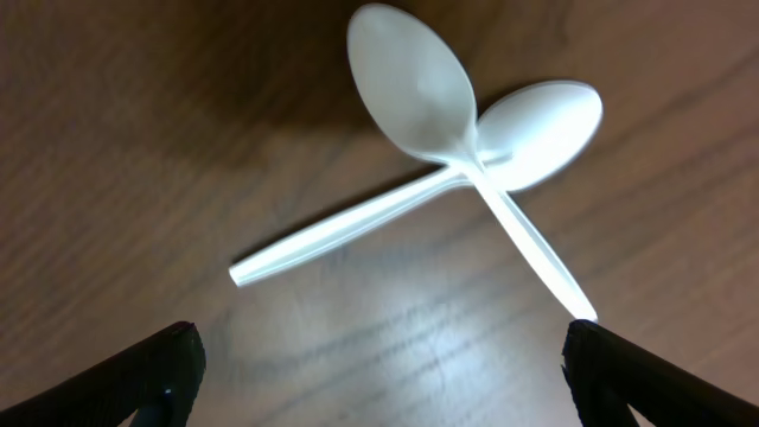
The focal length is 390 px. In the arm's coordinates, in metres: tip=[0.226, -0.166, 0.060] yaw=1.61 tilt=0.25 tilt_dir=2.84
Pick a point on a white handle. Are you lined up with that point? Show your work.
White handle: pixel (349, 224)
Going straight down, the gripper lands at: (362, 259)
Gap right in the picture ~ -0.005 m
Gap up in the picture ~ 0.015 m
Picture right, in the arm's axes = (cos(yaw), sin(yaw)) = (cos(1.61), sin(1.61)) = (-0.039, 0.999)
Picture up, in the arm's axes = (-sin(yaw), cos(yaw)) = (-0.999, -0.039)
Move = gap right * picture right + gap up * picture up = -0.005 * (-0.039, 0.999) + 0.015 * (-0.999, -0.039) = (-0.015, -0.006) m
Target = tip + move = (0.226, -0.166) + (-0.015, -0.006) = (0.211, -0.172) m
Distance to move = sqrt((-0.015)**2 + (-0.006)**2) = 0.016 m
Lined up (within 0.02 m)? 0.016 < 0.02, so yes
